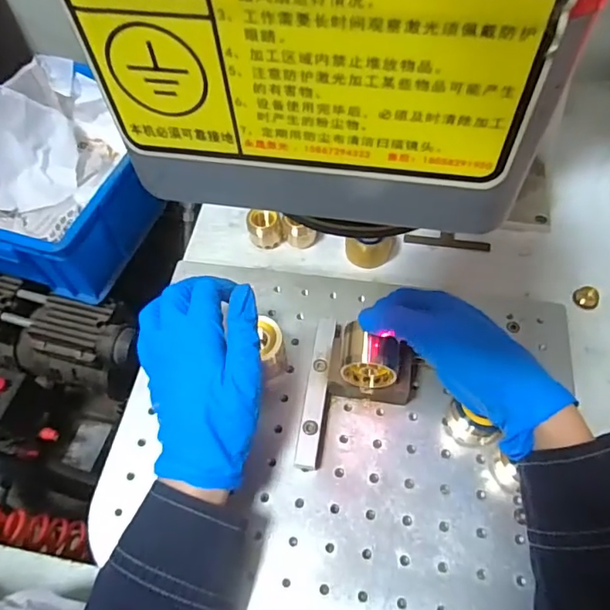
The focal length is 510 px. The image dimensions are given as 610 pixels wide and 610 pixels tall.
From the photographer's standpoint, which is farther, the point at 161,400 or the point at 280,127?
the point at 161,400

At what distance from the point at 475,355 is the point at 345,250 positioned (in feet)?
0.647

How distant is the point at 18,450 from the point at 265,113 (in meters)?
0.812

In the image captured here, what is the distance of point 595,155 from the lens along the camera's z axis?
52.9 cm

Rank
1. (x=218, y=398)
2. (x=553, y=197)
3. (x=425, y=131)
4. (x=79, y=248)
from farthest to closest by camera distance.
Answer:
(x=79, y=248)
(x=553, y=197)
(x=218, y=398)
(x=425, y=131)

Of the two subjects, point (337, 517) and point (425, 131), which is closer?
point (425, 131)

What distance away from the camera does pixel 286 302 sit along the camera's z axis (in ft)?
1.453

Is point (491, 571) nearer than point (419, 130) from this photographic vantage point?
No

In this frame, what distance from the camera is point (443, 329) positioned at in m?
0.326

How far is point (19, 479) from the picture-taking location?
79.4cm

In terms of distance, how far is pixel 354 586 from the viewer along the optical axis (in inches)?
12.88

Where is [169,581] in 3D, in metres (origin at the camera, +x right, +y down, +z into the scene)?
(-0.075, 0.153, 0.284)

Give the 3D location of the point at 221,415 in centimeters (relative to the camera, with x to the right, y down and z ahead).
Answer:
(-5.0, 6.7, 31.1)

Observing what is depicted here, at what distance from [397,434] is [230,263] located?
21.5 centimetres

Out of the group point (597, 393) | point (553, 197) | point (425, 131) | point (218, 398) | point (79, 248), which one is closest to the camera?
point (425, 131)

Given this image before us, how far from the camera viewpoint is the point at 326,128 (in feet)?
0.347

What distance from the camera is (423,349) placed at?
1.046 ft

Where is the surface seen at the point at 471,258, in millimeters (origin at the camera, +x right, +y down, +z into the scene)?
(152, -43, 468)

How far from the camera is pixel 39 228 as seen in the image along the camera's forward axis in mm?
716

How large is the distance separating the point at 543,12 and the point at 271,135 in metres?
0.055

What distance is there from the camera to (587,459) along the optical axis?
10.76 inches

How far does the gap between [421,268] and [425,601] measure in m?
0.266

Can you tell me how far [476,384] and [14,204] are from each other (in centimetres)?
71.2
